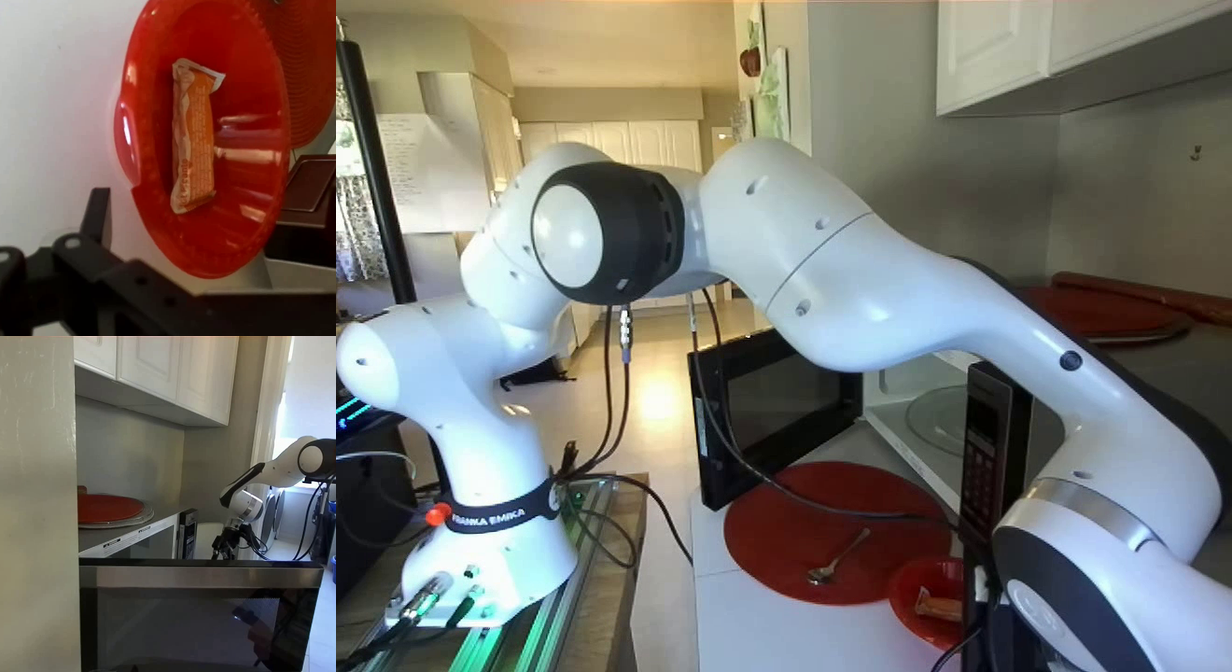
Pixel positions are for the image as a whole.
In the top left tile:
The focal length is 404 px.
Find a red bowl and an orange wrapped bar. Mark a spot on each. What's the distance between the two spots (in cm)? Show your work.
Red bowl: pixel (249, 66), depth ~ 24.4 cm
Orange wrapped bar: pixel (197, 136), depth ~ 23.5 cm
Gap across the image ~ 5.4 cm
Depth gap = 24.4 - 23.5 = 0.9 cm
Distance = sqrt(gap across the image**2 + depth gap**2) = sqrt(5.4**2 + 0.9**2) = 5.5 cm
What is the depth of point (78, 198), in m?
0.191
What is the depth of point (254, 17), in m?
0.223
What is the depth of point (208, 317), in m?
0.077
